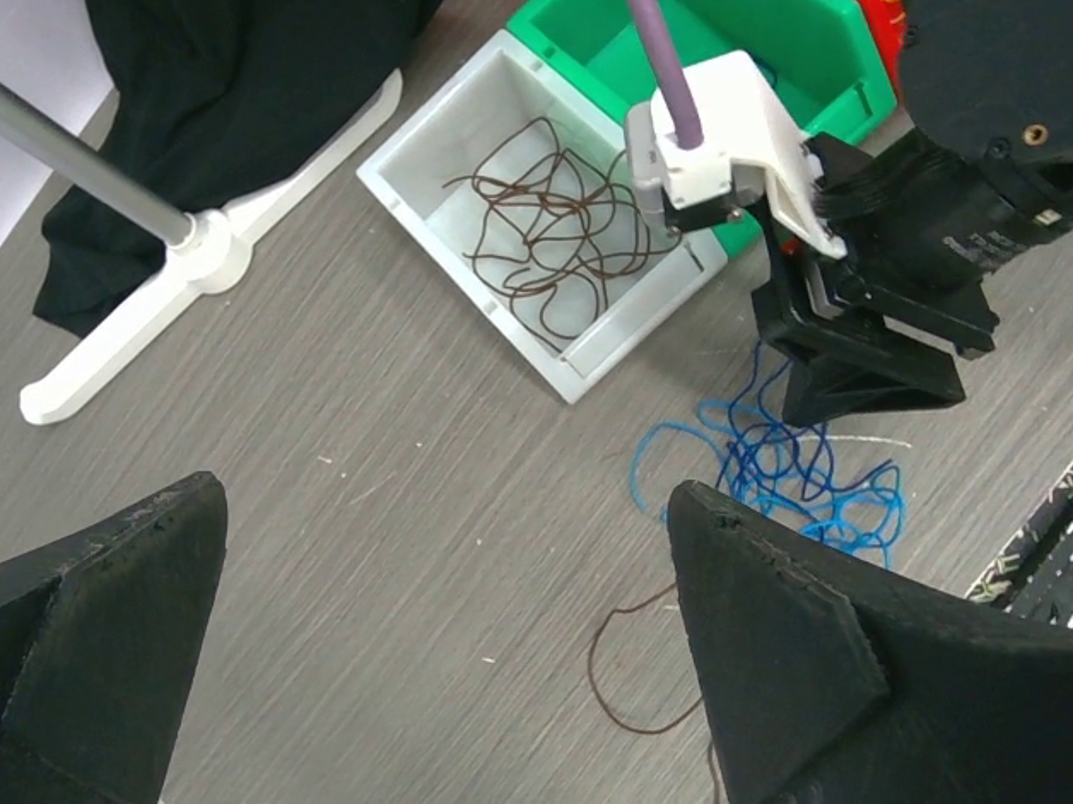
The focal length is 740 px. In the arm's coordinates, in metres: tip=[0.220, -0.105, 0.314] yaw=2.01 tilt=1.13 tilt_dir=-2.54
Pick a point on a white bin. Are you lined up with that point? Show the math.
White bin: at (503, 91)
Where the gripper would land if lowered vertically: (619, 542)
Error right in the image ~ -0.048 m
Error up in the image ~ 0.267 m
Image right, in the arm's axes = (cos(yaw), sin(yaw)) = (cos(2.01), sin(2.01)) = (-0.425, 0.905)
Image up, in the arm's axes = (-sin(yaw), cos(yaw)) = (-0.905, -0.425)
Move = error right * image right + error up * image up = -0.048 * (-0.425, 0.905) + 0.267 * (-0.905, -0.425) = (-0.221, -0.157) m
New position = tip + move = (0.220, -0.105) + (-0.221, -0.157) = (-0.001, -0.262) m
Length of the move = sqrt((-0.221)**2 + (-0.157)**2) = 0.271 m
Lined up (within 0.02 m)? 0.271 >= 0.02, so no
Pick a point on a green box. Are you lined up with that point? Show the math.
Green box: at (795, 23)
Where the gripper would land if lowered vertically: (619, 542)
Error right in the image ~ 0.115 m
Error up in the image ~ 0.272 m
Image right, in the arm's axes = (cos(yaw), sin(yaw)) = (cos(2.01), sin(2.01)) = (-0.425, 0.905)
Image up, in the arm's axes = (-sin(yaw), cos(yaw)) = (-0.905, -0.425)
Move = error right * image right + error up * image up = 0.115 * (-0.425, 0.905) + 0.272 * (-0.905, -0.425) = (-0.295, -0.012) m
New position = tip + move = (0.220, -0.105) + (-0.295, -0.012) = (-0.075, -0.117) m
Length of the move = sqrt((-0.295)**2 + (-0.012)**2) = 0.295 m
Lined up (within 0.02 m)? 0.295 >= 0.02, so no
